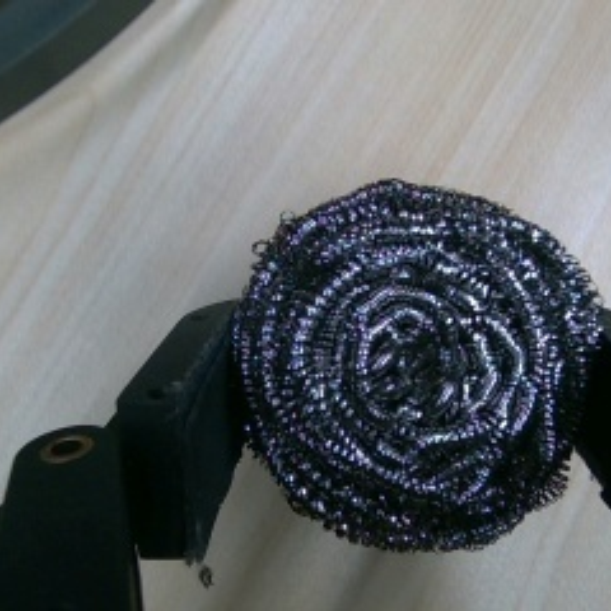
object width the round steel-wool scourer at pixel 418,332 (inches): 2.1
